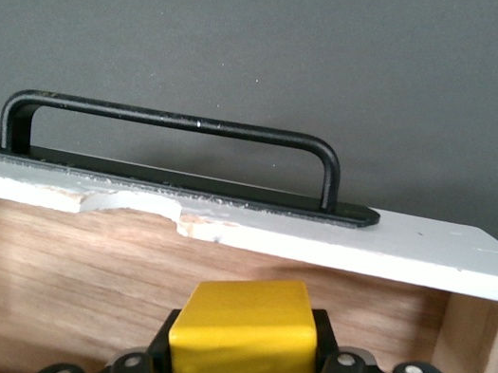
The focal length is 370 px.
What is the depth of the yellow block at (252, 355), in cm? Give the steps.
Real size ≈ 4.6 cm
Endpoints: (172, 355), (314, 355)
Size in the image = 314 - 172 = 142 px
Depth = focal length * real size / size in the image = 370 * 4.6 / 142 = 12.0 cm
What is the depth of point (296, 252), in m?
0.132
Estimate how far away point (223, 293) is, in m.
0.146
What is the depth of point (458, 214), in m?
0.302
